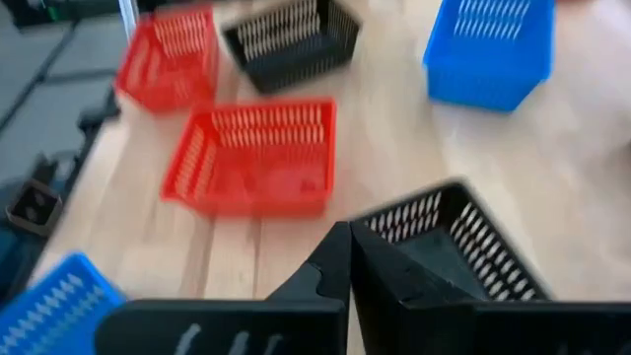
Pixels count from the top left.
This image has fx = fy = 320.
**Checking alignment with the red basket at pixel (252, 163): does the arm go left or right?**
Left.

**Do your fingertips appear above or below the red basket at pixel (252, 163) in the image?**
Below.

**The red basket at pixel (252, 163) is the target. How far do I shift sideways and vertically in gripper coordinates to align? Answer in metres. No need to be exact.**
Left: 0.08 m, then down: 0.05 m.

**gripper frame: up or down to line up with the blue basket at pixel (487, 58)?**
Up.

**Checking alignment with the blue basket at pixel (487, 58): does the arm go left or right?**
Right.

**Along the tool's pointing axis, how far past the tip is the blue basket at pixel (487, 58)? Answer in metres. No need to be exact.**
~0.32 m.

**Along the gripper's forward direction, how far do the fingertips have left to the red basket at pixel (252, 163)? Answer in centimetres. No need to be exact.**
~24 cm.

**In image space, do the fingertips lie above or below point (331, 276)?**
Above.

